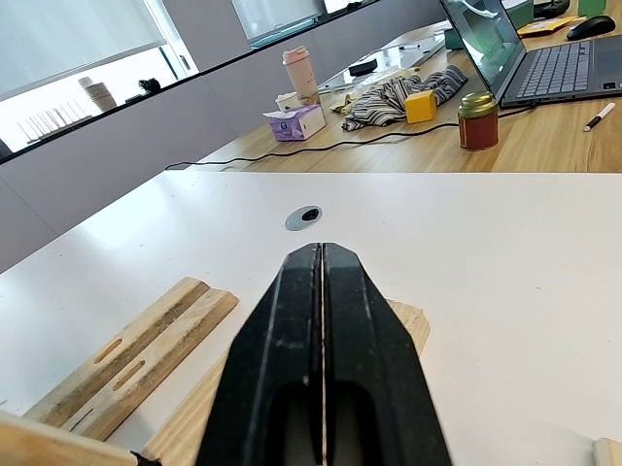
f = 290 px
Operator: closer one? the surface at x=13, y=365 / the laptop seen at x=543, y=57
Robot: Between the surface at x=13, y=365 and the laptop seen at x=543, y=57, the one closer to the camera is the surface at x=13, y=365.
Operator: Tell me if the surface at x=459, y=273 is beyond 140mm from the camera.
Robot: yes
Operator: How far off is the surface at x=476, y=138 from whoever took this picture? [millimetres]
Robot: Relative to the camera, the surface at x=476, y=138 sits at a depth of 433mm.
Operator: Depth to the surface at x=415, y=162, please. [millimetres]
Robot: From where the picture was taken, the surface at x=415, y=162 is about 479mm away.
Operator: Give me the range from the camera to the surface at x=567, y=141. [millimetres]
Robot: Relative to the camera, the surface at x=567, y=141 sits at a depth of 376mm.
